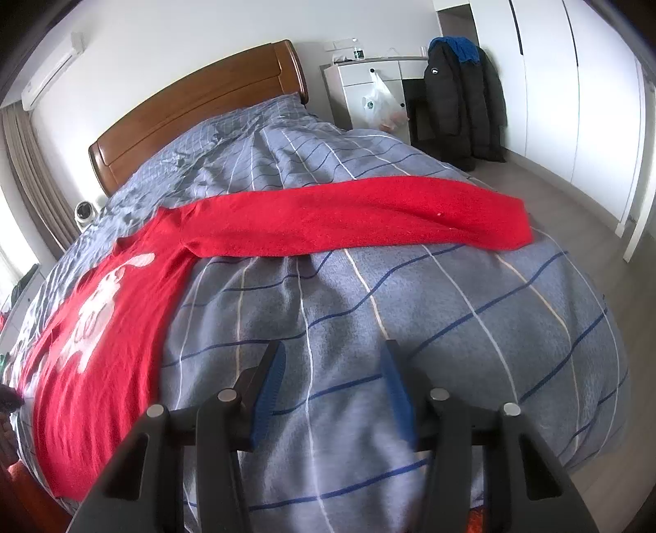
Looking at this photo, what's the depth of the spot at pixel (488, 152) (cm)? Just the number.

131.1

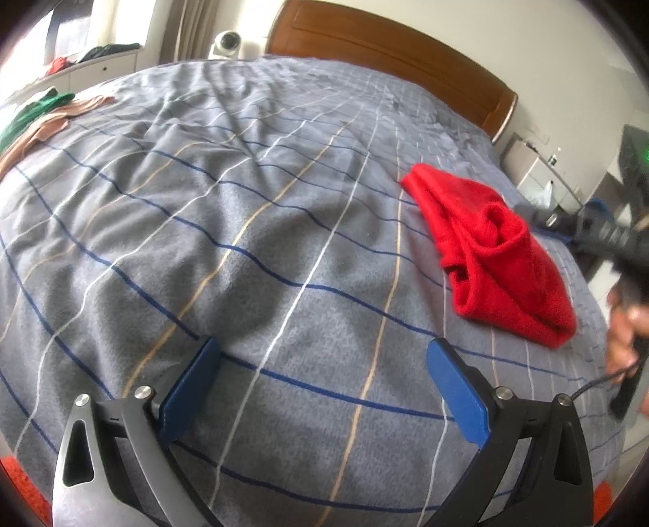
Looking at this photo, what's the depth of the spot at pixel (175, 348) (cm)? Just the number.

8.7

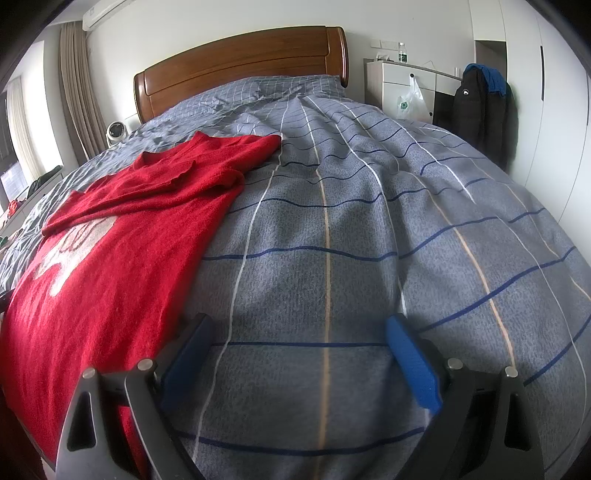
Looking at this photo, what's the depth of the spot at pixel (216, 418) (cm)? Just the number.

6.4

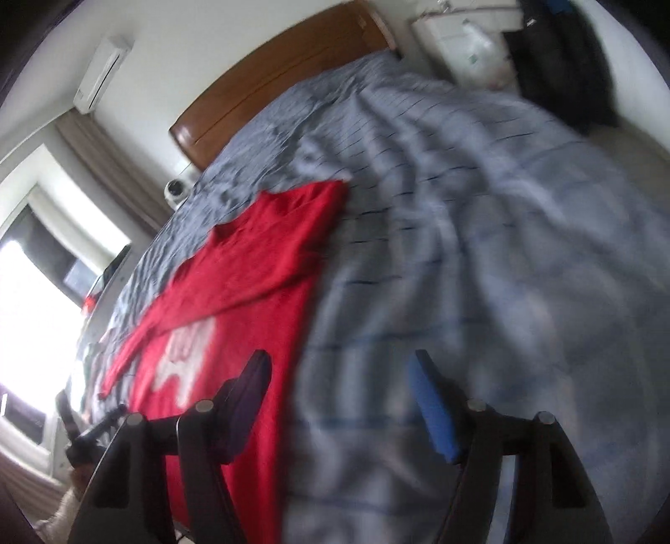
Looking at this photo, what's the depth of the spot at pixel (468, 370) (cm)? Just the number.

11.5

